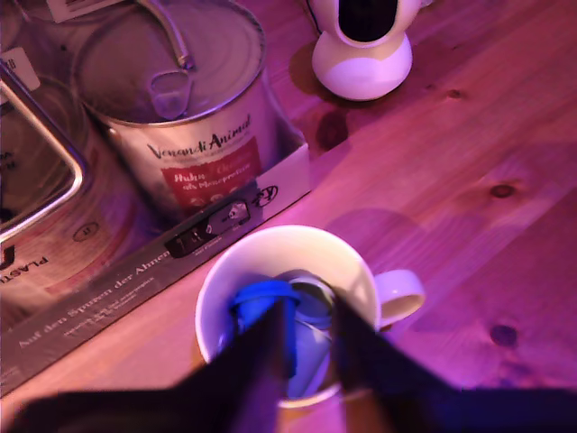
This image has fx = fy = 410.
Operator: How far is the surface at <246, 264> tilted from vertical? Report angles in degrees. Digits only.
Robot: 13
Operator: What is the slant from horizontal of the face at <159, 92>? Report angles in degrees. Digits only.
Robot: 2
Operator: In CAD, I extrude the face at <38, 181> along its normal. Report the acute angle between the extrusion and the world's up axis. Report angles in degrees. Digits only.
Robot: 4
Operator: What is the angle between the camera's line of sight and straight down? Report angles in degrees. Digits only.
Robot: 30
